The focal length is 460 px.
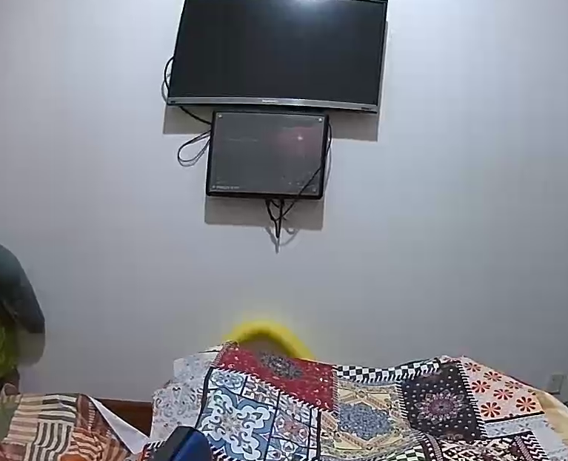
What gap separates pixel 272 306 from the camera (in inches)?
62.88

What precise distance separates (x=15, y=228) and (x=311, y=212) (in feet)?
3.89

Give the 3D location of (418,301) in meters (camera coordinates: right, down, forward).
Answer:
(0.487, 0.256, 1.584)

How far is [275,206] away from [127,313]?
2.200 ft

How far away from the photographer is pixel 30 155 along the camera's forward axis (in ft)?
5.22

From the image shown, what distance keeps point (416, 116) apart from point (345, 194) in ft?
1.25

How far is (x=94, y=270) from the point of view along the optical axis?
5.258 ft

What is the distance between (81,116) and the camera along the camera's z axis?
1.58m

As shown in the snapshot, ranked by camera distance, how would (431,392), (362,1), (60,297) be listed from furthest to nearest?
(60,297), (362,1), (431,392)

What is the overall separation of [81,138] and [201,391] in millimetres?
1224

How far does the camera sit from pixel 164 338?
161.0cm

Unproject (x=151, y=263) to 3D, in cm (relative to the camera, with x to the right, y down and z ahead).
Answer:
(-48.3, 10.2, 160.0)

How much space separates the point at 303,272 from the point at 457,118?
791 millimetres

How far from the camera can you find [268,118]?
1497 millimetres

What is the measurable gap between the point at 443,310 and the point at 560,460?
1024 mm

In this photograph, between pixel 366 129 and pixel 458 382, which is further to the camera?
pixel 366 129

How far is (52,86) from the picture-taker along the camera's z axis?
158.1 centimetres

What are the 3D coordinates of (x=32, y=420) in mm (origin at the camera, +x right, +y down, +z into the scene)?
(-658, 422, 942)

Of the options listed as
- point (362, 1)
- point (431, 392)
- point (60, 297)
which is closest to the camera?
point (431, 392)

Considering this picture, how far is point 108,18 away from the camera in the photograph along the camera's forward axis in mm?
1568

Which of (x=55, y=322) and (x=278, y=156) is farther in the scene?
(x=55, y=322)

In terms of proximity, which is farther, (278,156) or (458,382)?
(278,156)

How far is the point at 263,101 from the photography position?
1.49m
